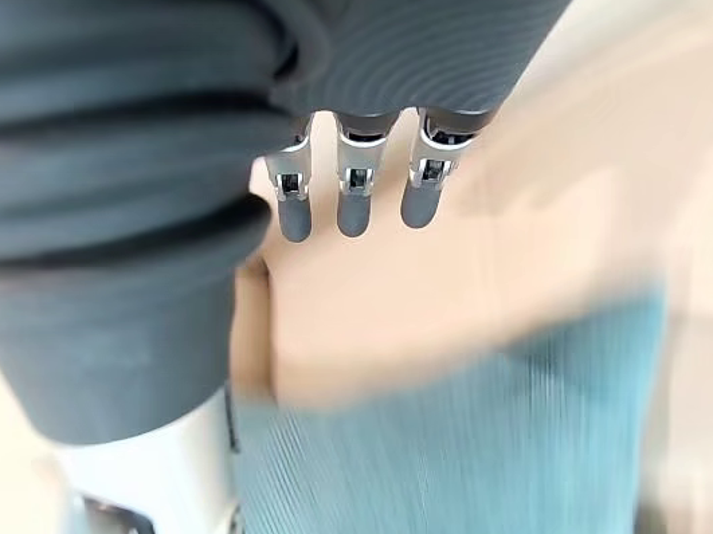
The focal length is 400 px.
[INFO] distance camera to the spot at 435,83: 7.5 cm
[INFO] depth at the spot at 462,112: 9.2 cm
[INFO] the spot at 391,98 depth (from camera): 7.6 cm
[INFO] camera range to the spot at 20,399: 6.0 cm
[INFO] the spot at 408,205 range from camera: 16.6 cm
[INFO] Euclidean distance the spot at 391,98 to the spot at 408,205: 9.2 cm
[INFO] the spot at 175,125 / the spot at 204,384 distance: 4.1 cm
